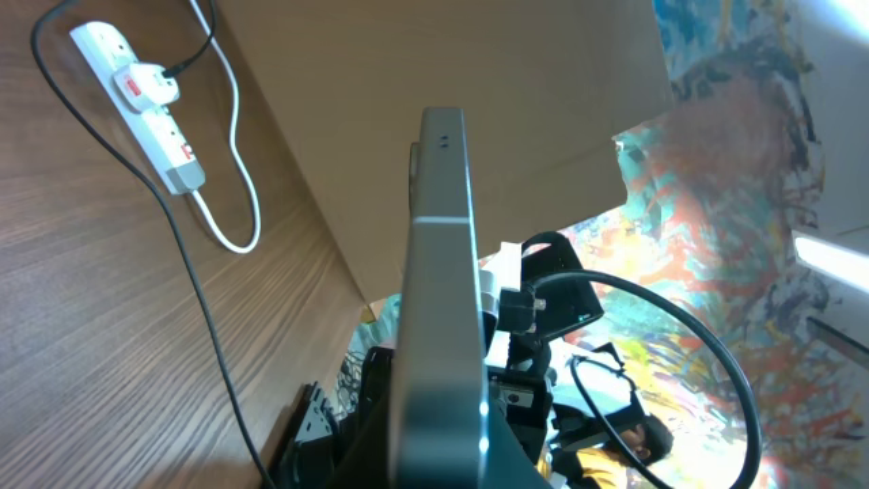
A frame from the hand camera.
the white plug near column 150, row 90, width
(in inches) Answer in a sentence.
For the white plug near column 150, row 90, the width is 1.8 inches.
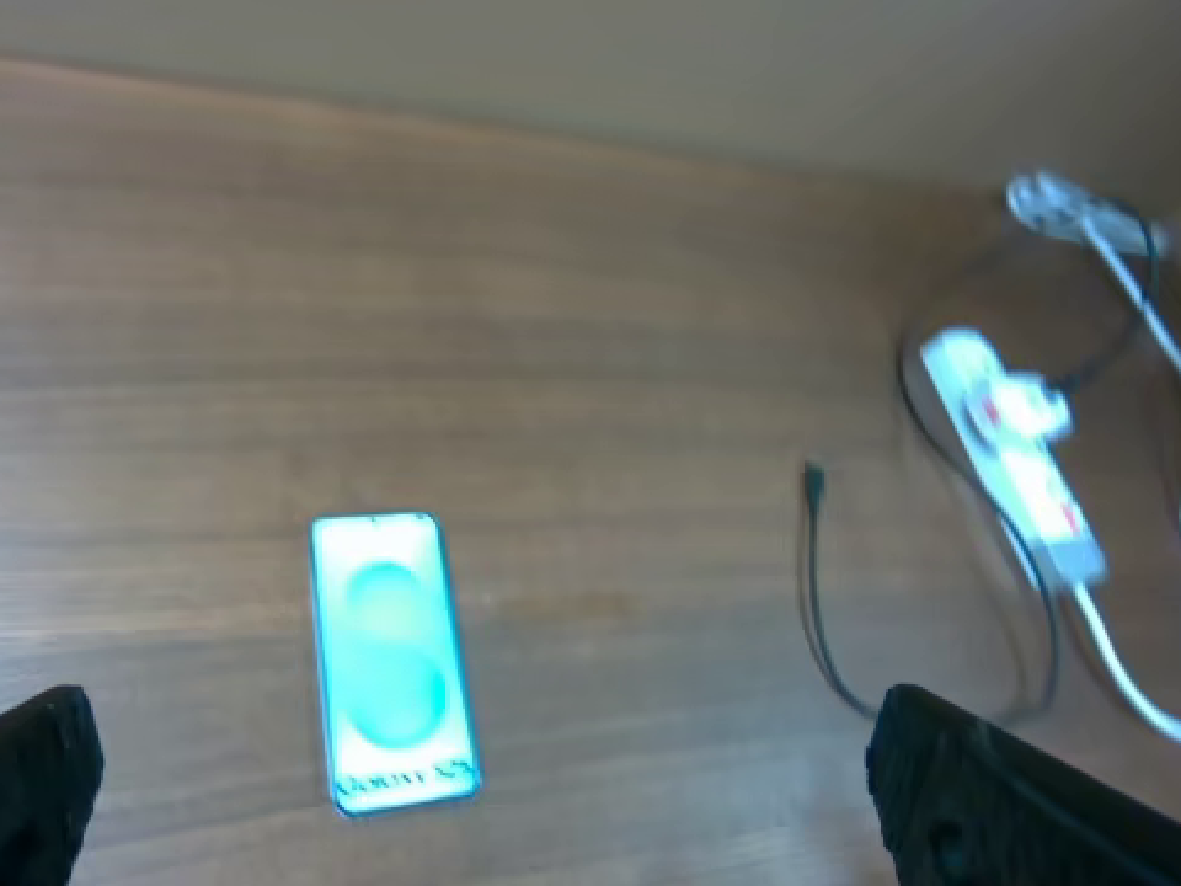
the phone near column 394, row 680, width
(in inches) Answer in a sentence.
For the phone near column 394, row 680, the width is 2.8 inches.
